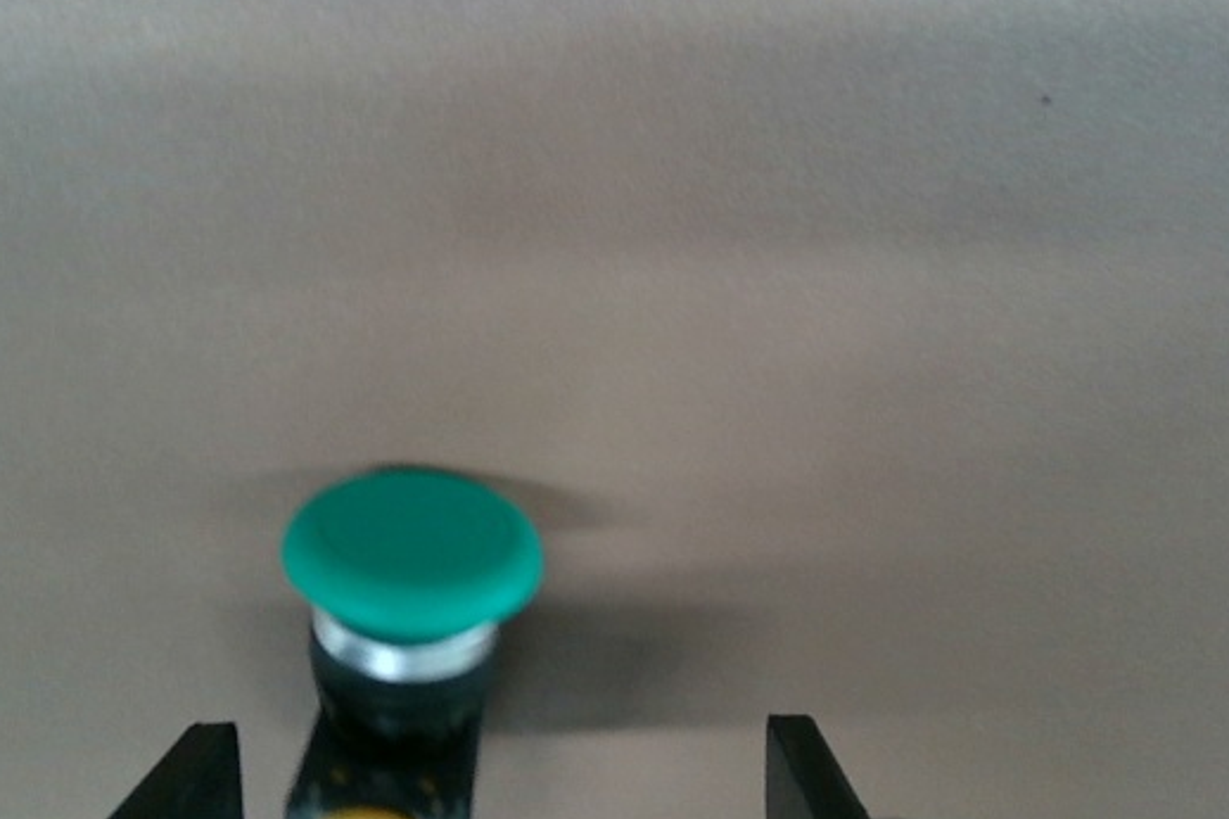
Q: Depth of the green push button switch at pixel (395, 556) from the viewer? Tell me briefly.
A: 13.4 centimeters from the camera.
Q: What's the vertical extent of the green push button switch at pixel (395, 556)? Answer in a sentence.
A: I'd say 3.2 centimeters.
